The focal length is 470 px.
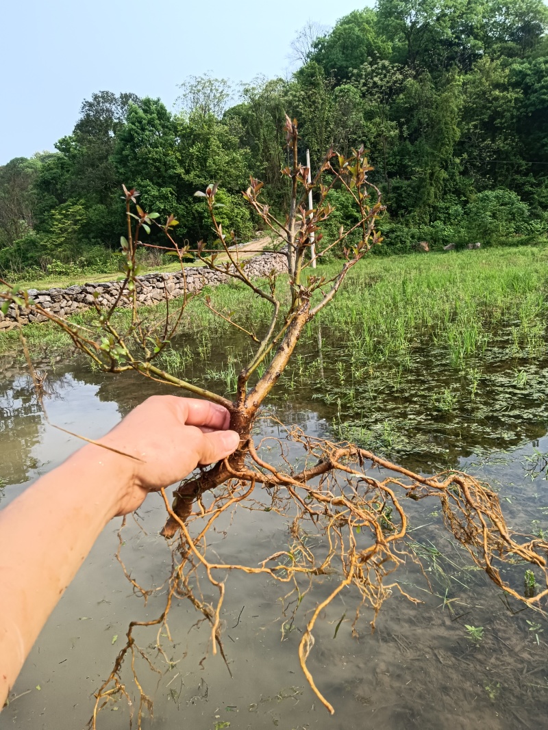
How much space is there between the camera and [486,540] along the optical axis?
1.80 metres

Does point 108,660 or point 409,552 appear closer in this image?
point 108,660

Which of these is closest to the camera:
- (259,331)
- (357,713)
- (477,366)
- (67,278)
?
(357,713)

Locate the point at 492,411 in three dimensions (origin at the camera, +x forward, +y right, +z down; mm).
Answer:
(3971, 1856, 395)

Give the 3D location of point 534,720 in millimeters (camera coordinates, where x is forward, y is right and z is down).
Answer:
(1506, 838, 1146)

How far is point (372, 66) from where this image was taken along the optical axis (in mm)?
34094

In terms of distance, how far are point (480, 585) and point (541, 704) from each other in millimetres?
563

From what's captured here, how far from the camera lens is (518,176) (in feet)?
96.2

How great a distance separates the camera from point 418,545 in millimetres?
2361

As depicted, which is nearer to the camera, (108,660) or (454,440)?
(108,660)

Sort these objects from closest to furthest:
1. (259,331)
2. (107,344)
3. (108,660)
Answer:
(107,344)
(108,660)
(259,331)

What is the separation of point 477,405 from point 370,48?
42.5 meters

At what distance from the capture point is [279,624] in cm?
197

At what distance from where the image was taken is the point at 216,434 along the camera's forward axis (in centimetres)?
153

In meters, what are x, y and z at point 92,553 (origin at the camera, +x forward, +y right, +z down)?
(2.53, -0.98, 1.02)

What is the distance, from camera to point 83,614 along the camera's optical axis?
6.91 ft

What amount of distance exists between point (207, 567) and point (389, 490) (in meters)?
0.72

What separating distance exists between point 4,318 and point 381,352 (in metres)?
8.52

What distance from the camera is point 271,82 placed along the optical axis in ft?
103

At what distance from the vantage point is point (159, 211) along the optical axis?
25438mm

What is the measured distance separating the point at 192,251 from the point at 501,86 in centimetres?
3561

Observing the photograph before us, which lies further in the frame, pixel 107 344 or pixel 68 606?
pixel 68 606

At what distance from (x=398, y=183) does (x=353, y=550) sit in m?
30.5
